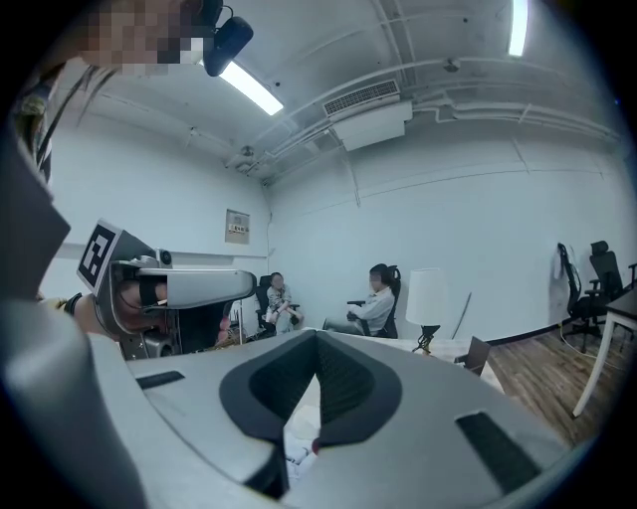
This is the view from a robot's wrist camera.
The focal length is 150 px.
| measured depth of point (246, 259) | 231.8 cm |
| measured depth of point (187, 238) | 153.4 cm |
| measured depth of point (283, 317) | 182.1 cm |
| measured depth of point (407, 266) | 157.5 cm |
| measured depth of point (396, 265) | 141.3 cm |
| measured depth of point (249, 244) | 235.4 cm |
